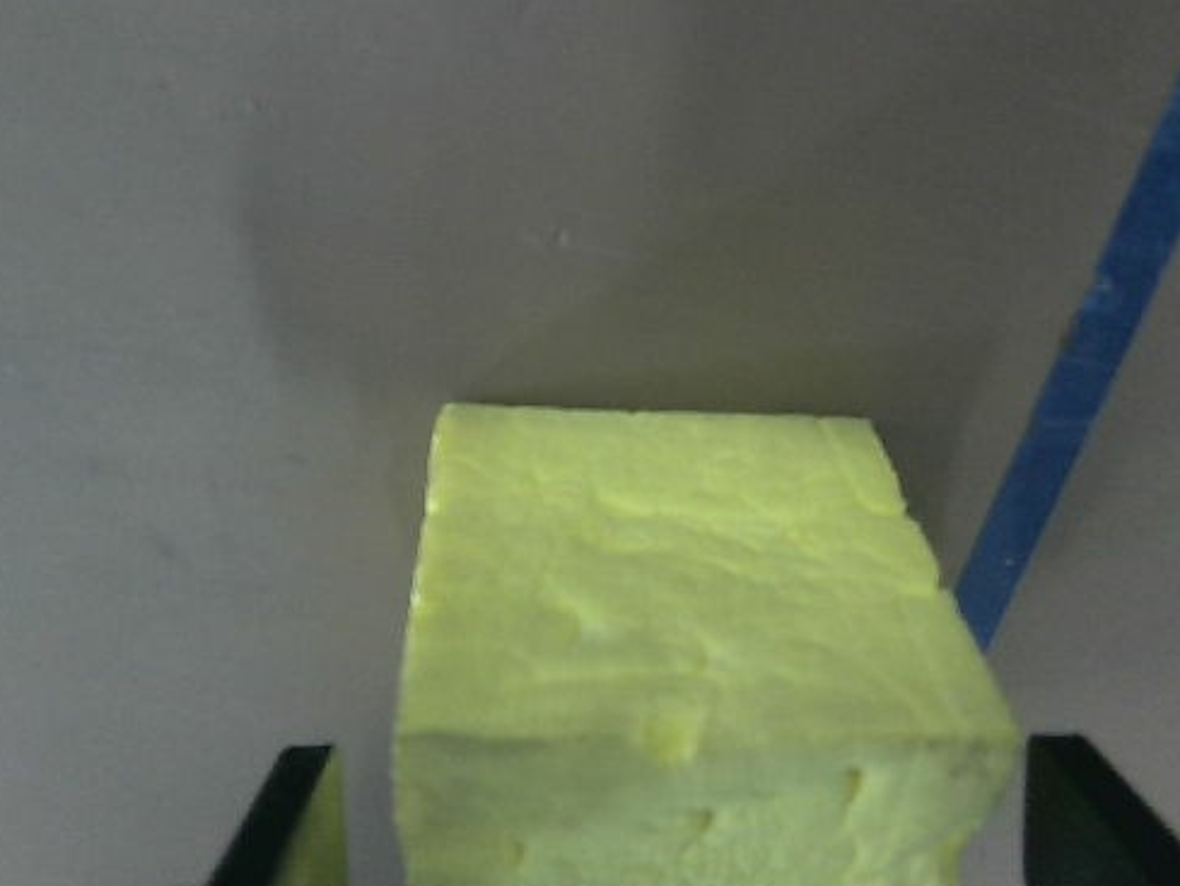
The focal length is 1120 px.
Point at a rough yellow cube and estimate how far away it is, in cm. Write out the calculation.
Pixel: (703, 710)
Opposite edges: (404, 673), (988, 673)
Size in the image = 988 - 404 = 584 px
Physical size ≈ 6.1 cm
Depth = focal length * physical size / size in the image = 1120 * 6.1 / 584 = 11.7 cm
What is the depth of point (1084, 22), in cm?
13.6
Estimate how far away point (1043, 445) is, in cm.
16.5
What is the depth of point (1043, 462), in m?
0.17
